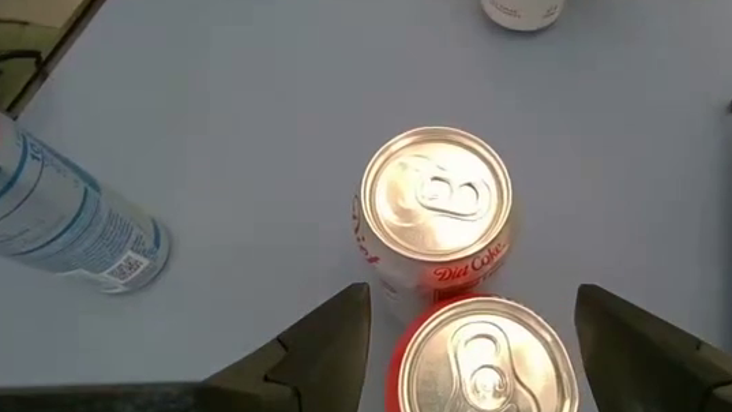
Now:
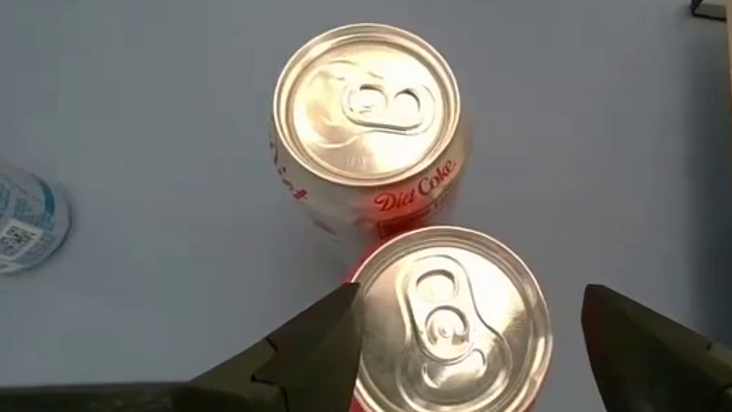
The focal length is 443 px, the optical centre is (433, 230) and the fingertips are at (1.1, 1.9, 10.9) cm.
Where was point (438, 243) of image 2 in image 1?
[485, 311]
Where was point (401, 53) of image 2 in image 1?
[466, 152]
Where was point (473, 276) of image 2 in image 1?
[513, 342]
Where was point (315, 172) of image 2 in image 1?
[388, 244]
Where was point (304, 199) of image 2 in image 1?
[376, 264]
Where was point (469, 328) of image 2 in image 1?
[507, 386]
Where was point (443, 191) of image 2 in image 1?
[492, 267]
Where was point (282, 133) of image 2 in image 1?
[366, 209]
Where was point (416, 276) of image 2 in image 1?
[465, 337]
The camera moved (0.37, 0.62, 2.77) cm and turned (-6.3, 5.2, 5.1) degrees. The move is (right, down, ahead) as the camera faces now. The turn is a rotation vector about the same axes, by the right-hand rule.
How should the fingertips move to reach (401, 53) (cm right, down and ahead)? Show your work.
Match in image 1: (466, 152)
Lens distortion: small
With the camera's turn undone = (466, 152) rotated by (6.3, -5.2, -5.1) degrees = (417, 100)
Parallax in y = 100 - 53 = 47 px
Pixels from centre = 100 - 230 = -130 px
Depth = (focal length · move down - pixels from centre · move ahead) / parallax = (443 · 0.62 - (-130) · 2.77) / 47 = (274.66 - (-360.1)) / 47 = 634.76 / 47 = 13.5 cm
Right of the camera = (x - centre x) · depth / focal length = (401 - 433) · 13.5 / 443 = -1.0 cm
Down from the camera = (y - centre y) · depth / focal length = (53 - 230) · 13.5 / 443 = -5.4 cm
From the fingertips = (right, down, depth) - fingertips = (-1.0, -5.4, 13.5) - (1.1, 1.9, 10.9) = (-2.1, -7.3, 2.6) cm
Between the fingers? no
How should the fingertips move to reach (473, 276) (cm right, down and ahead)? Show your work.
Match in image 1: (513, 342)
Lens distortion: small
With the camera's turn undone = (513, 342) rotated by (6.3, -5.2, -5.1) degrees = (478, 285)
Parallax in y = 285 - 276 = 9 px, too small to triangulate
Depth ≈ 11.2 cm
Right of the camera = (x - centre x) · depth / focal length = (473 - 433) · 11.2 / 443 = 1.0 cm
Down from the camera = (y - centre y) · depth / focal length = (276 - 230) · 11.2 / 443 = 1.2 cm
From the fingertips = (right, down, depth) - fingertips = (1.0, 1.2, 11.2) - (1.1, 1.9, 10.9) = (-0.1, -0.7, 0.3) cm
Between the fingers? maybe
